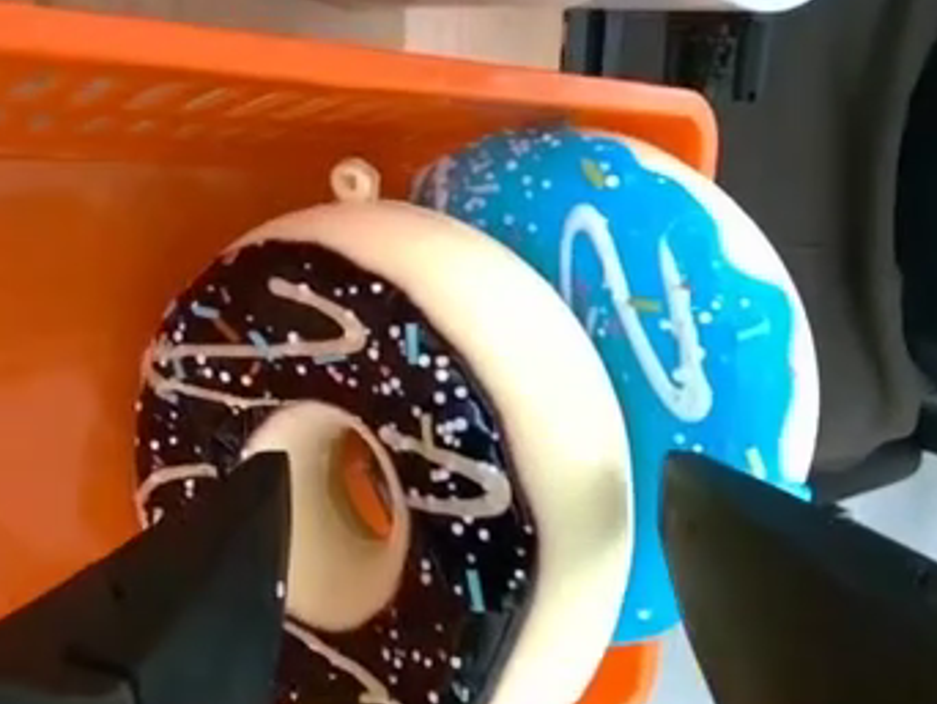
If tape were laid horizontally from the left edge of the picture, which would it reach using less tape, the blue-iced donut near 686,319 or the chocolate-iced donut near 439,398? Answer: the chocolate-iced donut
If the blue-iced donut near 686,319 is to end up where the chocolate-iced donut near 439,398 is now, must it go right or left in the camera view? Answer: left
